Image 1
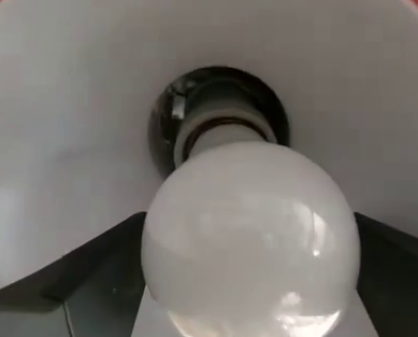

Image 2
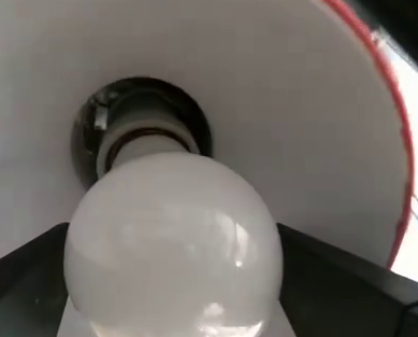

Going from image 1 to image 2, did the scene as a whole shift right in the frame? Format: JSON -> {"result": "no"}
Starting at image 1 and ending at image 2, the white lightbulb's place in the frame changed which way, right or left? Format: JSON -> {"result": "left"}
